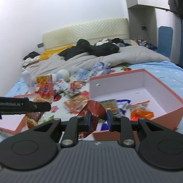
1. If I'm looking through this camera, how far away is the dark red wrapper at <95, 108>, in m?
about 0.135 m
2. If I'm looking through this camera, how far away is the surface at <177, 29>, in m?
about 1.297 m
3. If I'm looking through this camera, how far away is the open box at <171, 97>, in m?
about 0.306 m
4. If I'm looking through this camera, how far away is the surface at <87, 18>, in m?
about 1.739 m
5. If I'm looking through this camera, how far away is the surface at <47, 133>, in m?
about 0.065 m
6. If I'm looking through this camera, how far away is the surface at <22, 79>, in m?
about 1.136 m
